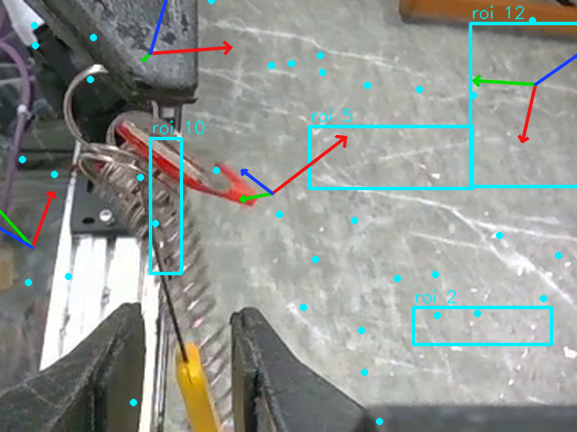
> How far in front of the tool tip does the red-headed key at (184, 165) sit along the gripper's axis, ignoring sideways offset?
2.0 centimeters.
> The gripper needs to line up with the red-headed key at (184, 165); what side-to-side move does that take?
It's 0.3 centimeters left.
